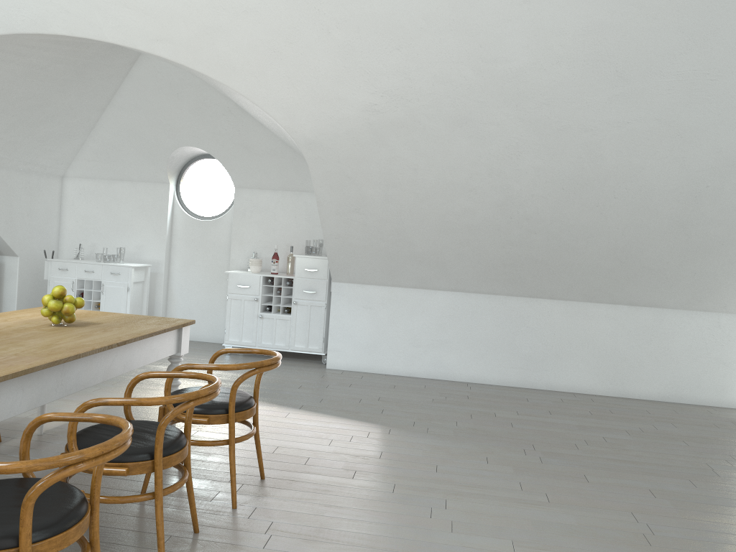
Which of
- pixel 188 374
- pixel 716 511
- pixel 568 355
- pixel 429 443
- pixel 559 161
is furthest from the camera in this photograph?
pixel 568 355

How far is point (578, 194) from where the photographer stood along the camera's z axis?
507cm

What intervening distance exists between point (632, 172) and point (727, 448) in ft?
7.17

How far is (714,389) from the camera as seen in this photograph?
6.16 metres

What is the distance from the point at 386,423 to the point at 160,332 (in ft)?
6.61

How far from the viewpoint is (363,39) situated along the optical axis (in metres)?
4.16

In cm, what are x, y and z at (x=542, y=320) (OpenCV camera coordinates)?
(174, 64, 636)

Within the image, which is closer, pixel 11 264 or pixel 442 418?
pixel 442 418

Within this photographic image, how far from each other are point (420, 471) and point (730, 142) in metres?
3.10

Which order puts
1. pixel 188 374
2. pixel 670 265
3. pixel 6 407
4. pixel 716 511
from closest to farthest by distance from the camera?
pixel 6 407 < pixel 188 374 < pixel 716 511 < pixel 670 265

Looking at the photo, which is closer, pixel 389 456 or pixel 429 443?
pixel 389 456

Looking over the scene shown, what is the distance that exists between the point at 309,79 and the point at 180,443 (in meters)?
2.77

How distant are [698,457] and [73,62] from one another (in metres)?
6.03

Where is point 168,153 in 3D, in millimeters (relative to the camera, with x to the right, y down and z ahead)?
(-2264, -1174, 7232)

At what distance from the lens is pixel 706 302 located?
6037 millimetres

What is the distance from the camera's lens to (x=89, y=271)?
7021mm

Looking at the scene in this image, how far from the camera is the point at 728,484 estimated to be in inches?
157

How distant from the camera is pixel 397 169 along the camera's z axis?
201 inches

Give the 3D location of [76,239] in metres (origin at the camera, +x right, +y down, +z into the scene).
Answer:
(-3.55, -0.21, 7.77)

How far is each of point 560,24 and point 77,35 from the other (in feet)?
10.7

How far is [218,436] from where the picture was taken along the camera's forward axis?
421 cm

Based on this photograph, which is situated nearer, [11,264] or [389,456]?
[389,456]

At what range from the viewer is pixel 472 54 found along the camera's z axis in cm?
414
